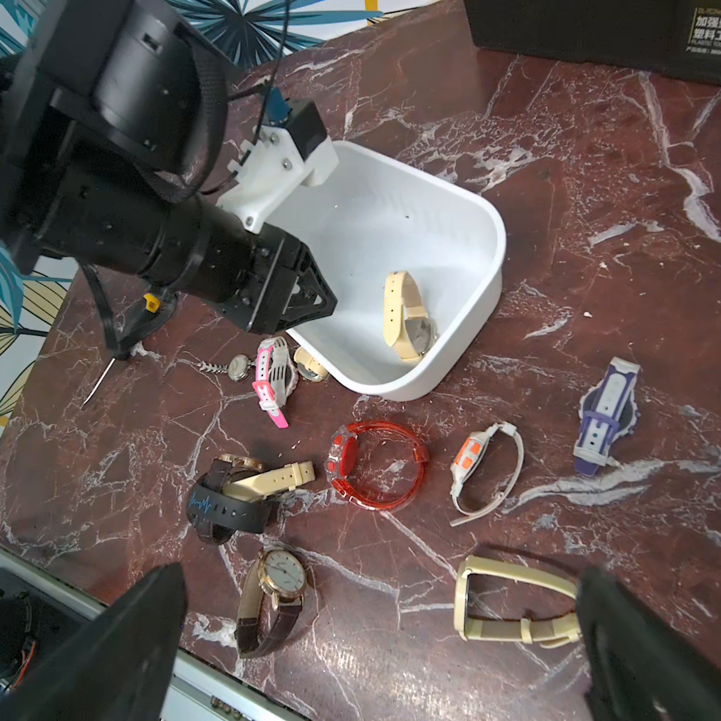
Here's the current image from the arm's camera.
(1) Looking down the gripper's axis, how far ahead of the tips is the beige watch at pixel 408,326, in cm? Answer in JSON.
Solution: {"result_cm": 23.6}
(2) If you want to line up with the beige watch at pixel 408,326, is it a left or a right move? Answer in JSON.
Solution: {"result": "right"}
